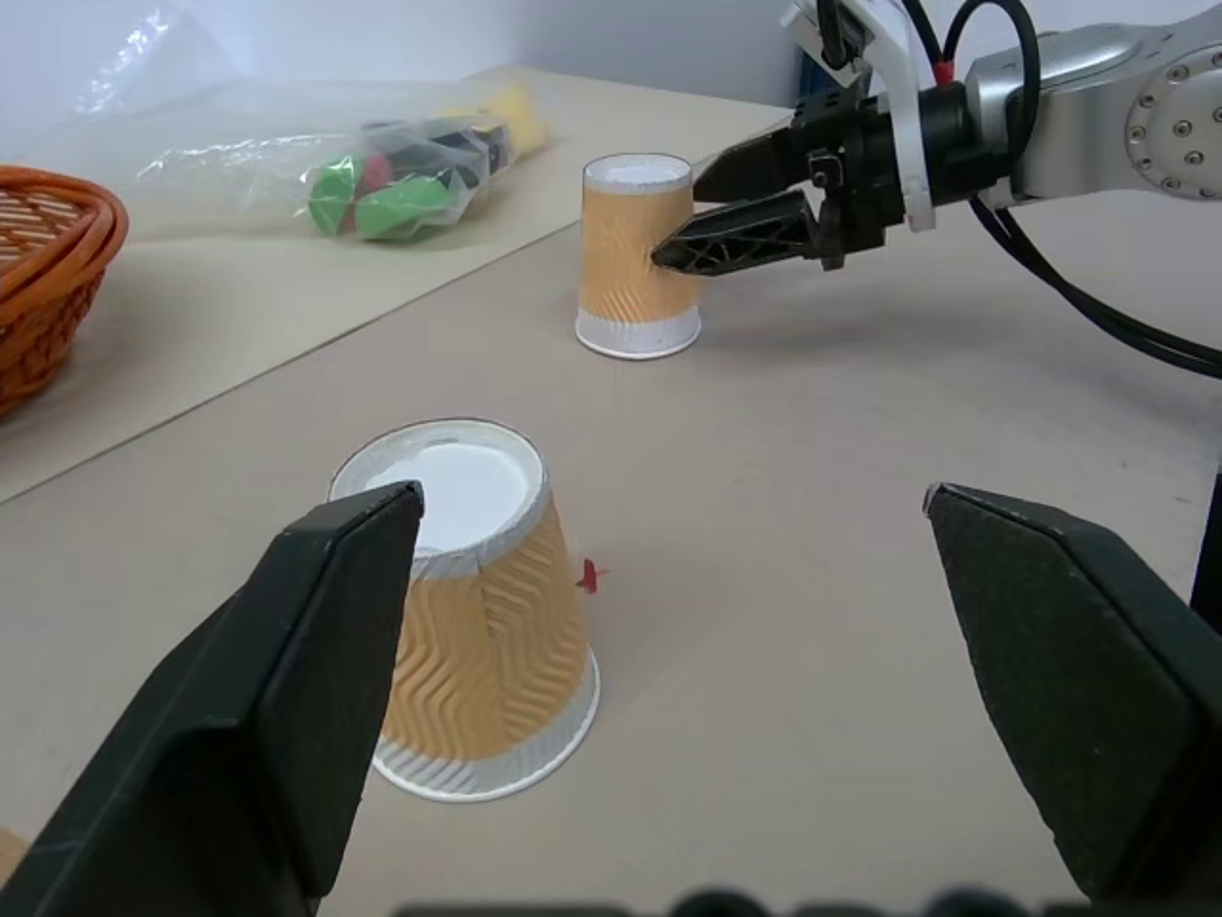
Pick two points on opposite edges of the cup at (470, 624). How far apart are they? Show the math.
Physical size ≈ 10.0 cm
Edge pixels: (437, 420), (499, 795)
Apparent size = √((499 − 437)² + (795 − 420)²) = 380 px
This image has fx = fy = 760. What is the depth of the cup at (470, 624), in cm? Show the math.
Depth = focal length × physical size / apparent size = 760 × 10.0 / 380 = 20.0 cm
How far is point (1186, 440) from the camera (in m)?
0.31
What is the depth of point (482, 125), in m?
0.56
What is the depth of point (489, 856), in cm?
18.7
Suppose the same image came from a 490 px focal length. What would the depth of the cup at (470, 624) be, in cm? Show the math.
Depth = focal length × physical size / apparent size = 490 × 10.0 / 380 = 12.9 cm
